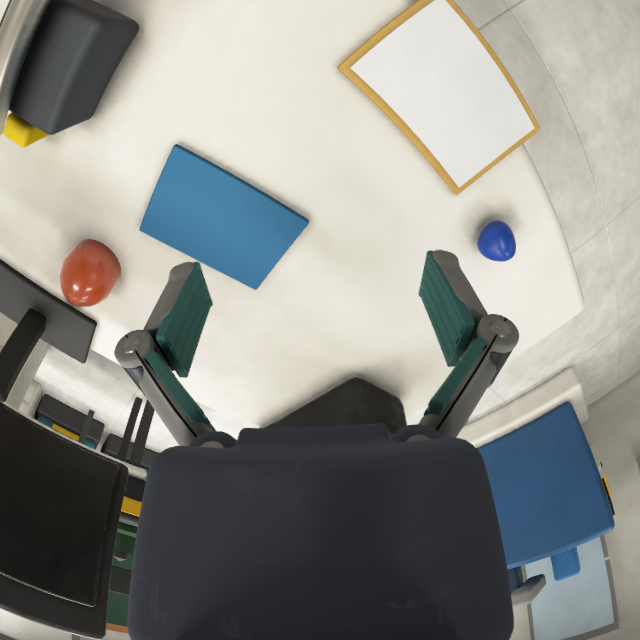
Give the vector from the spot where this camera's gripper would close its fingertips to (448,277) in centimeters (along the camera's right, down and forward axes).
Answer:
(5.1, 0.3, -2.4)

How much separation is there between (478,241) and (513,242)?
0.167 ft

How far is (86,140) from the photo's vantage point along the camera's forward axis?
28.5 centimetres

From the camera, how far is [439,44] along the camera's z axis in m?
0.227

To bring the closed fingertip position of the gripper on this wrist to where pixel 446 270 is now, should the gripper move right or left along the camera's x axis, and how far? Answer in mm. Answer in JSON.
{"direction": "right", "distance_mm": 52}

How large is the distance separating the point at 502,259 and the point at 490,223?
0.052 meters

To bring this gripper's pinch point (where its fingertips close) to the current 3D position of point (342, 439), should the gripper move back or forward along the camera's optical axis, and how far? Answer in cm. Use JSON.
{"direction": "back", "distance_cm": 7.4}

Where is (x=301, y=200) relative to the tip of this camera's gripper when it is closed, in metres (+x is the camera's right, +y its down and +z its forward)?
(-0.021, -0.132, 0.243)

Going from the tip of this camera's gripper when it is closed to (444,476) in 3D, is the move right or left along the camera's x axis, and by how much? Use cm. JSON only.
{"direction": "right", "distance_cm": 2.5}

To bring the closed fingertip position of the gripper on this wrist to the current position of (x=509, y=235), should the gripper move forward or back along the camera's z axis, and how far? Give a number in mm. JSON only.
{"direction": "forward", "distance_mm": 225}

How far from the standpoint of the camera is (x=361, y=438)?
6.1cm

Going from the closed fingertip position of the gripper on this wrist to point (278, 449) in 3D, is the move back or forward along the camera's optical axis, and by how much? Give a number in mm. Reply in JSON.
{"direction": "back", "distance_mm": 77}

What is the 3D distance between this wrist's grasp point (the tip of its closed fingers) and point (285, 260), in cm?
31.8

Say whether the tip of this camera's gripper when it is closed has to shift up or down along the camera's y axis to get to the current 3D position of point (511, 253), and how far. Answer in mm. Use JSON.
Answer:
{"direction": "up", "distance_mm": 71}

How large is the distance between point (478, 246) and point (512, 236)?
0.171ft

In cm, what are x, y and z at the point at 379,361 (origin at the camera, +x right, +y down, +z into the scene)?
(11.8, 8.2, 61.3)

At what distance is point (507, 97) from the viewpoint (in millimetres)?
260

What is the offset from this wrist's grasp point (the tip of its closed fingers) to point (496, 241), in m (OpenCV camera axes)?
(0.238, -0.085, 0.231)

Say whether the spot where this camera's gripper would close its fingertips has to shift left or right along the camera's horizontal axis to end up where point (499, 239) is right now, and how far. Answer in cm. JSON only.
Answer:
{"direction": "right", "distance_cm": 24.2}

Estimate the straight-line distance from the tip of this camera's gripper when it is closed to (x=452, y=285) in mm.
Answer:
58
